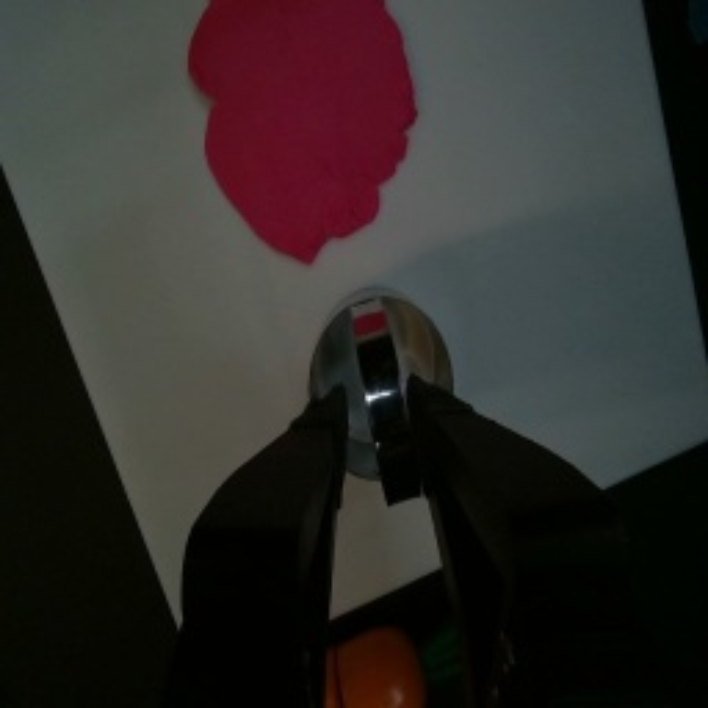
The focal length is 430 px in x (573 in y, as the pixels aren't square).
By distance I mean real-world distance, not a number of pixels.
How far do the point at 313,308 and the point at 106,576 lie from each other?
13.3 cm

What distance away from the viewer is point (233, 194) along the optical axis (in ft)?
0.586

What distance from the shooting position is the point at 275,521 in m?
0.075

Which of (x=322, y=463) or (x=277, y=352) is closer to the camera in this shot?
(x=322, y=463)

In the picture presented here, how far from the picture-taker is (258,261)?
0.599 ft

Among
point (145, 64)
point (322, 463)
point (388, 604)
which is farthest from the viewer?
point (388, 604)

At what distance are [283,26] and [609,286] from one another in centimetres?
16.3

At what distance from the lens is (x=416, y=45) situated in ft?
0.576

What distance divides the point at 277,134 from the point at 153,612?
0.561 feet

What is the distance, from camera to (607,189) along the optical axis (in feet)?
0.613

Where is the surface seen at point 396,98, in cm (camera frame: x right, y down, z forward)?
(1.8, -7.9, 17.7)

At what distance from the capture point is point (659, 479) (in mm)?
206

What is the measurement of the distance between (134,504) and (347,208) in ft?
0.445

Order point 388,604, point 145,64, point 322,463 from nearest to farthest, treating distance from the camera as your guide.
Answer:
point 322,463 → point 145,64 → point 388,604

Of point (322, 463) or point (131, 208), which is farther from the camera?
point (131, 208)

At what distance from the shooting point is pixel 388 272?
18.6cm

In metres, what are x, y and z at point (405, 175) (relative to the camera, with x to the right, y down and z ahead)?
(0.022, -0.056, 0.182)

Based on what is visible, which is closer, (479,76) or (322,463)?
(322,463)

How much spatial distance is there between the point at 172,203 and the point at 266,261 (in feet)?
0.138

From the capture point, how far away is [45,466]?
0.617ft

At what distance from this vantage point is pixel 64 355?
7.21 inches

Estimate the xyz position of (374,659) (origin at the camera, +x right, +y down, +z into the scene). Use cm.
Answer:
(0.9, 10.3, 19.4)

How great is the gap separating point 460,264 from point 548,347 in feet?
0.164
